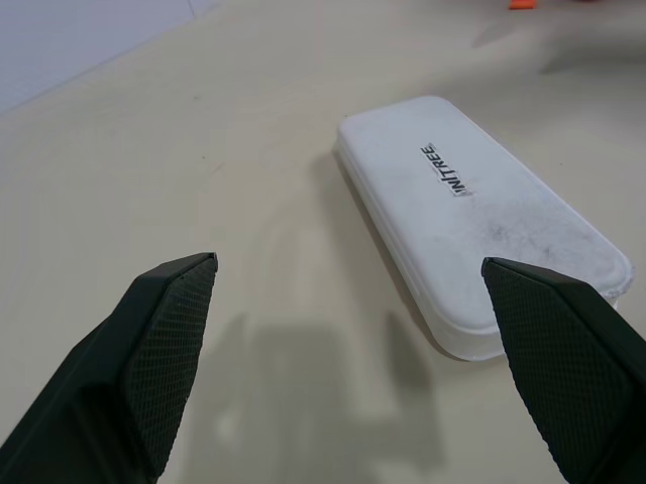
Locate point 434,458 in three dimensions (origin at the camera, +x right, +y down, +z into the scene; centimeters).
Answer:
(4.1, 7.9, 14.4)

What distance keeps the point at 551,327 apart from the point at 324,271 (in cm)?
14.5

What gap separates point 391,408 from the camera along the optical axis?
16.1 cm

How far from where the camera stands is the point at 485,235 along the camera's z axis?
162 millimetres

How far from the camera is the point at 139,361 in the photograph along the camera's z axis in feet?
0.201

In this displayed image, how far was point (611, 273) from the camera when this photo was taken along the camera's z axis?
0.142m

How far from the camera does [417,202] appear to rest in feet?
0.602

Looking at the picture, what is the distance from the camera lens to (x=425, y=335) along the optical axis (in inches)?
6.95

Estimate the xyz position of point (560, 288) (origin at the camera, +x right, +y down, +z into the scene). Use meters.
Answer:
(0.044, 0.008, 0.073)

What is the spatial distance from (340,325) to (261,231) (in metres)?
0.085

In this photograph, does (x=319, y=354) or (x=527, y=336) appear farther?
(x=319, y=354)

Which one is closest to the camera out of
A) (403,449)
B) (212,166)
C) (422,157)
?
(403,449)

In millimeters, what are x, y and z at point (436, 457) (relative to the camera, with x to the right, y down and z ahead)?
(42, 78, 144)

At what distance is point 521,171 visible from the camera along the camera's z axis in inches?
7.26

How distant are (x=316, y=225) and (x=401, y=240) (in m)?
0.074

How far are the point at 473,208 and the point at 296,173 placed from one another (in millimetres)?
137

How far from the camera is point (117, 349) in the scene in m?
0.060

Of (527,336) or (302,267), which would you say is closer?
(527,336)

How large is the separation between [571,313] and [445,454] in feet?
0.327

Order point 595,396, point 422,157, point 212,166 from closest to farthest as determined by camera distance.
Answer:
point 595,396
point 422,157
point 212,166

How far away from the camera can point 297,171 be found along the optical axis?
278mm

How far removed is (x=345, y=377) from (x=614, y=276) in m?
0.110
